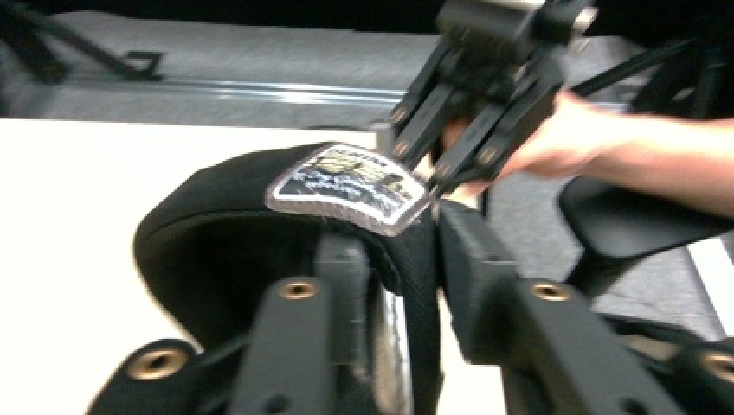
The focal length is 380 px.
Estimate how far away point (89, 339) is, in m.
0.288
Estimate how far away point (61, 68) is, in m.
1.620
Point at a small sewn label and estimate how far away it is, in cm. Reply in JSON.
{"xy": [347, 185], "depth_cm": 9.0}
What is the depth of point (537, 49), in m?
0.200
